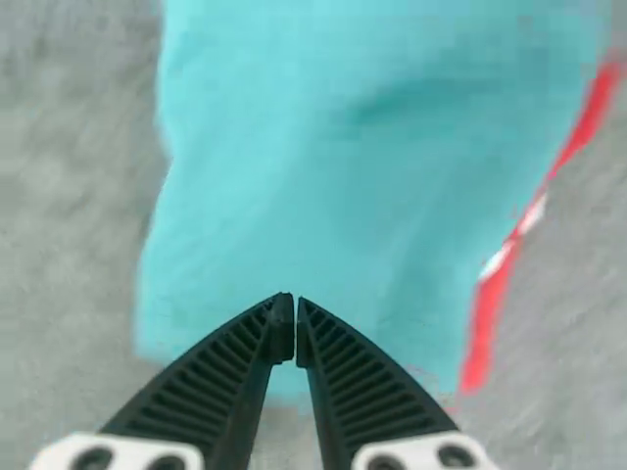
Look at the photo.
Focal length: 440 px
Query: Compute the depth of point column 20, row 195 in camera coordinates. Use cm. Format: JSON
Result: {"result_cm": 21.2}
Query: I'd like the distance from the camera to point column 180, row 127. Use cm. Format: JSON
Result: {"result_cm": 20.9}
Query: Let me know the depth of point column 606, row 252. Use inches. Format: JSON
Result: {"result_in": 9.7}
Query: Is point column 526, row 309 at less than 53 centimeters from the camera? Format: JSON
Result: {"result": true}
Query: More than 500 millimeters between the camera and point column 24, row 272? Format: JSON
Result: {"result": false}
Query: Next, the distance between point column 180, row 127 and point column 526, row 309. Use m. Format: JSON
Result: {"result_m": 0.209}
